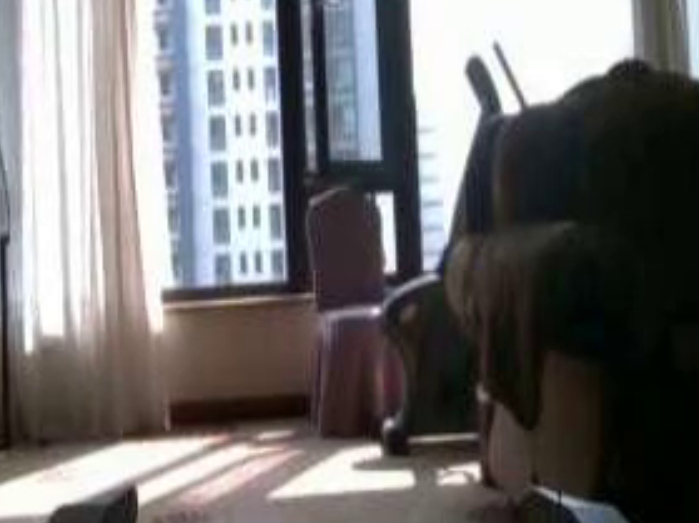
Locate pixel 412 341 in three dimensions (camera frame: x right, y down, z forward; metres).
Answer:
(0.261, 0.255, 3.504)

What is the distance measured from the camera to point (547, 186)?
2351 millimetres

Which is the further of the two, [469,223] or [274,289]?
[274,289]

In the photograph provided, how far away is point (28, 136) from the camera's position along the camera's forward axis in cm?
411.3

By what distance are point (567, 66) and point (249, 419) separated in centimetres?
220.4

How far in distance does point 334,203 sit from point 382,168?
0.35m

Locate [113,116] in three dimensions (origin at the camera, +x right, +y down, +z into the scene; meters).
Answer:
(-1.216, -0.562, 4.122)

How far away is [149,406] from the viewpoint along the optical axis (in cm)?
415.1

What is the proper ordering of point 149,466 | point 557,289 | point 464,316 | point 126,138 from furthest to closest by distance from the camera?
1. point 126,138
2. point 149,466
3. point 464,316
4. point 557,289

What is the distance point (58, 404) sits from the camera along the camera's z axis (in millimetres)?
4086

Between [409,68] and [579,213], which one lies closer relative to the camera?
[579,213]

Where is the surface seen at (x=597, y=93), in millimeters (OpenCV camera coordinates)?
(720, -368, 2429)

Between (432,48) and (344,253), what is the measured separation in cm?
100.5

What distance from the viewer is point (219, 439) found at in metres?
3.89

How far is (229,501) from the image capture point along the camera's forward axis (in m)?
2.84

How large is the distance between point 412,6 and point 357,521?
256.6cm

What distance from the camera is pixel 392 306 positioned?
350.3cm

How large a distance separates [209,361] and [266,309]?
36.9 cm

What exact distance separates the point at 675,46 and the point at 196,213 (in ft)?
8.51

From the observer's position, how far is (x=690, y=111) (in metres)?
2.43

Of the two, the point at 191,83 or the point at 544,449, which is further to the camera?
the point at 191,83

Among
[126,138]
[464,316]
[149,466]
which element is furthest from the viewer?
[126,138]

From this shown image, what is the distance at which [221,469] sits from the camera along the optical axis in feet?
10.86
